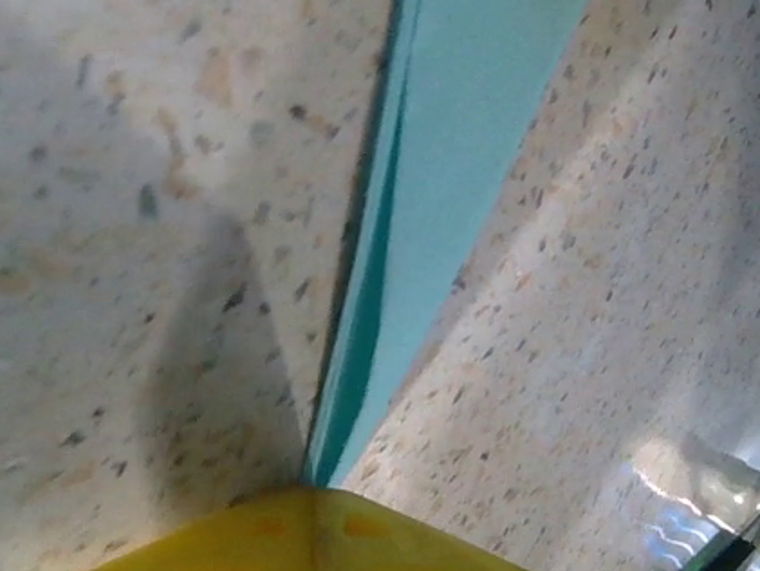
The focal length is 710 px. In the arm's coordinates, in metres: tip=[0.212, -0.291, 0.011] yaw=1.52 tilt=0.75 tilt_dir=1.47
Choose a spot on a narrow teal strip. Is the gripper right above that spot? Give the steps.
Narrow teal strip: at (473, 74)
Where the gripper would land: (299, 520)
Gap right in the picture ≈ 0.026 m
Gap up in the picture ≈ 0.055 m
Picture right, in the arm's axes = (cos(yaw), sin(yaw)) = (cos(1.52), sin(1.52)) = (0.051, 0.999)
Picture up, in the arm's axes = (-sin(yaw), cos(yaw)) = (-0.999, 0.051)
Move = gap right × picture right + gap up × picture up = 0.026 × (0.051, 0.999) + 0.055 × (-0.999, 0.051) = (-0.054, 0.029) m
Target = tip + move = (0.212, -0.291) + (-0.054, 0.029) = (0.158, -0.262) m
Length of the move = √((-0.054)² + 0.029²) = 0.061 m
Lined up (within 0.02 m)? 0.061 ≥ 0.02, so no
